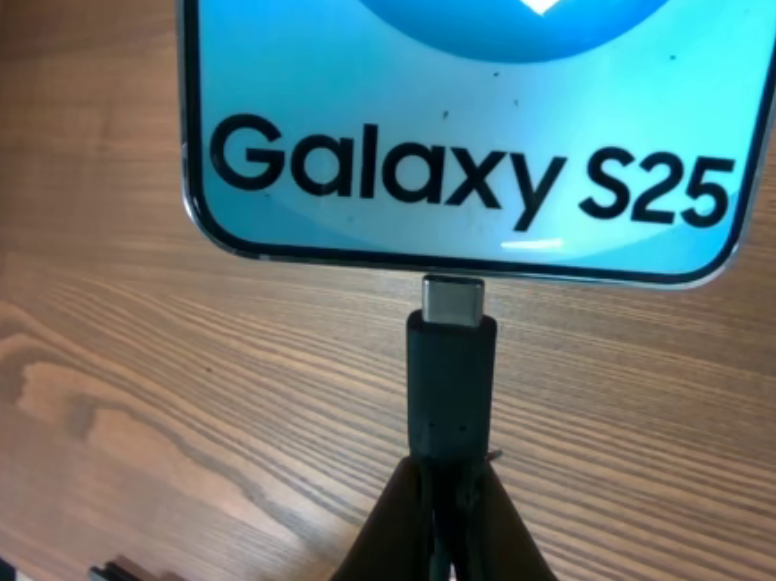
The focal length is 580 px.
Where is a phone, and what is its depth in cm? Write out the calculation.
Position in the image: (471, 111)
Edge pixels: (185, 118), (771, 118)
Apparent size = 771 - 185 = 586 px
Actual size ≈ 6.9 cm
Depth = focal length × actual size / apparent size = 580 × 6.9 / 586 = 6.8 cm
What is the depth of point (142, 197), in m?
0.53
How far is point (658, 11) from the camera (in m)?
0.06
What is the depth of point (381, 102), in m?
0.07
